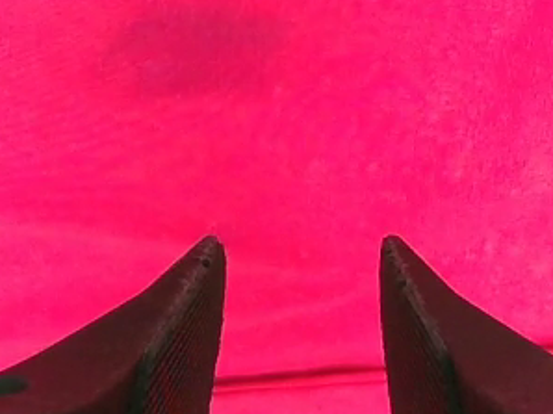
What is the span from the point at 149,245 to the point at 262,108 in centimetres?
5.8

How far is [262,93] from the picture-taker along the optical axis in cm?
19.3

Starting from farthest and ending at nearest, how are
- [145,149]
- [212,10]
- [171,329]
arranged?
[145,149], [212,10], [171,329]

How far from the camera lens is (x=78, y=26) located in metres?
0.181

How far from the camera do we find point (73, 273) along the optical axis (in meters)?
0.228

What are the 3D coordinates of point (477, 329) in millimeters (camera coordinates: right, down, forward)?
(26, 16, 96)

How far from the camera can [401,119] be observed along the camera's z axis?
0.198 m

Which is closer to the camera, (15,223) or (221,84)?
(221,84)

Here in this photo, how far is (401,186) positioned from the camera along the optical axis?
21.1 centimetres

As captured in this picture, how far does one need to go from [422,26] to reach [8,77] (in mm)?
107

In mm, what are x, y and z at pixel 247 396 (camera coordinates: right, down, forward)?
(-10, 66, 261)

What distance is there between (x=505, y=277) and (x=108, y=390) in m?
0.183

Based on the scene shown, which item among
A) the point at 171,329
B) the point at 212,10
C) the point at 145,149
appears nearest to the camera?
the point at 171,329

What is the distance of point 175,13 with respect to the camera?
0.179 meters

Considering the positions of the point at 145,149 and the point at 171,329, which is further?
the point at 145,149

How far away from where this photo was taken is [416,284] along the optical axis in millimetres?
113

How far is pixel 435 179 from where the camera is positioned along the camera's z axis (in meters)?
0.210

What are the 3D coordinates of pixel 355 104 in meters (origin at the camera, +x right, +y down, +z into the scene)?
(0.021, -0.028, 0.195)

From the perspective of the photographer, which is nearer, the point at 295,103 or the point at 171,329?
the point at 171,329

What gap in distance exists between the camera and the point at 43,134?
0.199 m

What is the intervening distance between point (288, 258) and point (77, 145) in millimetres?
71

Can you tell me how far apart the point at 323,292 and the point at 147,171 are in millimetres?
69
